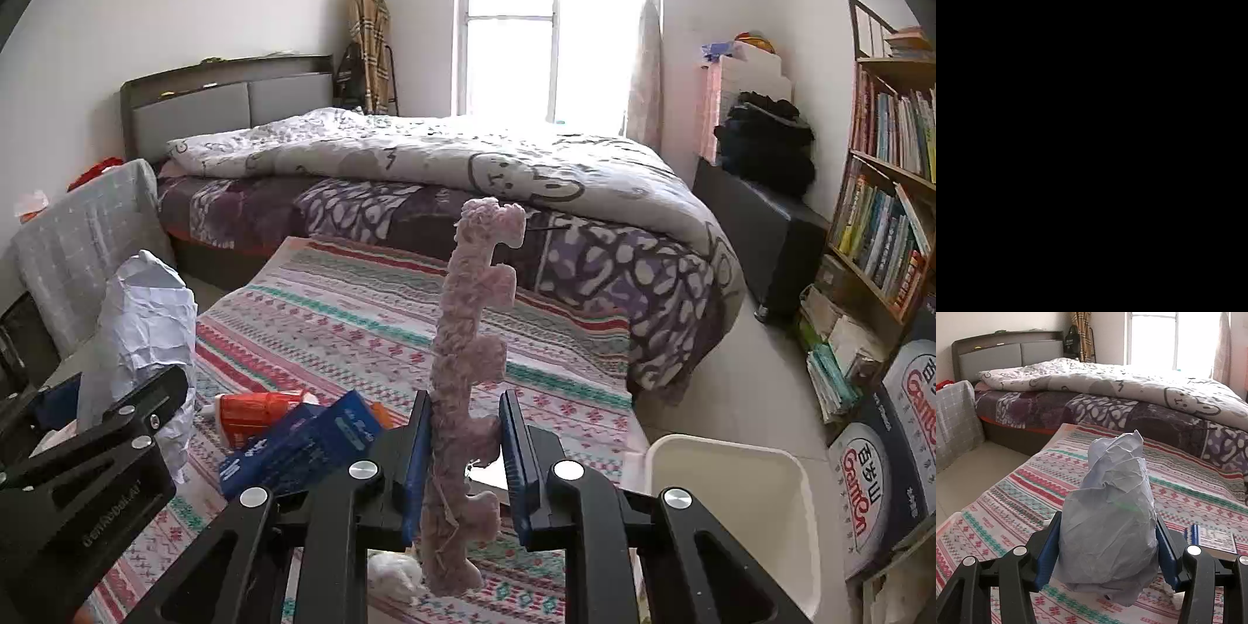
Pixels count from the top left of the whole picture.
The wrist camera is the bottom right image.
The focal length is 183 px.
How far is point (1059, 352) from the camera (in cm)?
197.8
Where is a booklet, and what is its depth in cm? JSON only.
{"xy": [1215, 538], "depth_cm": 26.5}
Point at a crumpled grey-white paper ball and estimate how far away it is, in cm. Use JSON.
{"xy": [1111, 520], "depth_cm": 8.5}
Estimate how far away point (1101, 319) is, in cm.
206.6
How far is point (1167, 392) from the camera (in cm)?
59.0
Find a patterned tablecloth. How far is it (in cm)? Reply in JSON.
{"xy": [1040, 493], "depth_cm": 38.9}
